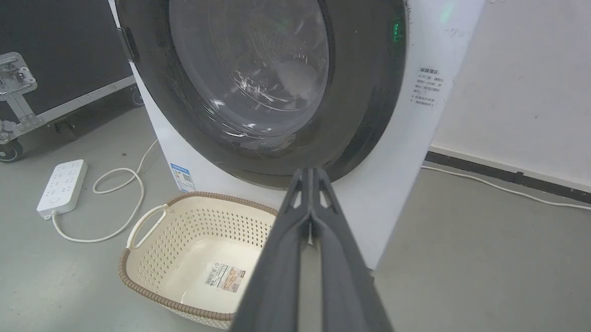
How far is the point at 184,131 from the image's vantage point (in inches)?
20.45

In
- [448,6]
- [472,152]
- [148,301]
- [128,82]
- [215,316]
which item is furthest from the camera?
[128,82]

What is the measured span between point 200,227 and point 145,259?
147mm

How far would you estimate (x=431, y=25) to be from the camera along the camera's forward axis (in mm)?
259

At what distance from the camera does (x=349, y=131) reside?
32.4 centimetres

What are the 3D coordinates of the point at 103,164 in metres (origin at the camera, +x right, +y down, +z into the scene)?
(-0.713, -0.005, 0.922)

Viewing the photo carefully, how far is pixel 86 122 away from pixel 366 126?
4.546ft

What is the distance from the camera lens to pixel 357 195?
453mm

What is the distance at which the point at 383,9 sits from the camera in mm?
236

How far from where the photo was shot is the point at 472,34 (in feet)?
0.811

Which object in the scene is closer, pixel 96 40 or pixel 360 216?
pixel 360 216

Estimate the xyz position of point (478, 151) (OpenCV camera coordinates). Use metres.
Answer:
(0.629, -0.049, 0.818)

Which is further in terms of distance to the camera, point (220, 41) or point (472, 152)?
point (472, 152)

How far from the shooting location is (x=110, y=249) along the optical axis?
651 mm

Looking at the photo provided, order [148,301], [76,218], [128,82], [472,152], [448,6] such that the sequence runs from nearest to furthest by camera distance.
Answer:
[448,6]
[148,301]
[76,218]
[472,152]
[128,82]

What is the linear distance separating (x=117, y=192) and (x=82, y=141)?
45.3 centimetres

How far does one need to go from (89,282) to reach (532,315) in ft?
3.352

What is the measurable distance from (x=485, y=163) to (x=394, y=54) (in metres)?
0.798

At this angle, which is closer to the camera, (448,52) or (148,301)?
(448,52)

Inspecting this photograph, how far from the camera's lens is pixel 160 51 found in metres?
0.446

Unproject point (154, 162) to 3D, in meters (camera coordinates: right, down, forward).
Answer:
(-0.527, -0.014, 0.931)

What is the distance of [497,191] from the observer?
0.796 metres

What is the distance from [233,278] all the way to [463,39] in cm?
61.5
